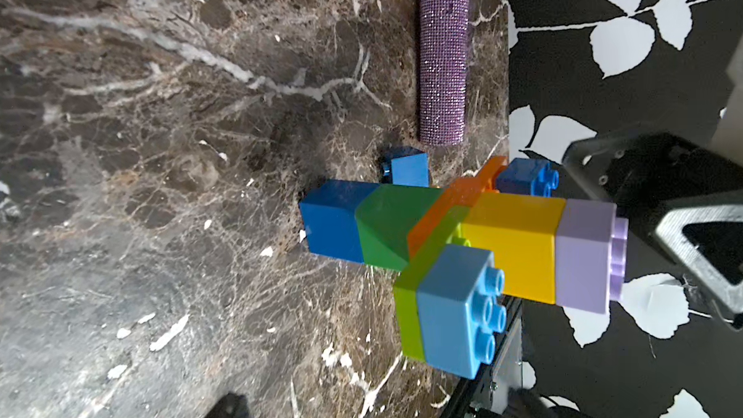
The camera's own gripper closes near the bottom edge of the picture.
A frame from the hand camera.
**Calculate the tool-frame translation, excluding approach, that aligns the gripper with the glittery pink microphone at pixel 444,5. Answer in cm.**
Move 5.8 centimeters to the right and 5.0 centimeters up.

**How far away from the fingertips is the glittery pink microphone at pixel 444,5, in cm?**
Roughly 29.5 centimeters.

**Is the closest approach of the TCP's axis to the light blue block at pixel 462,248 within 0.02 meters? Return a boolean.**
false

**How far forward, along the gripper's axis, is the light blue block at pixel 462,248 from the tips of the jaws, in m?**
Close to 0.074 meters.

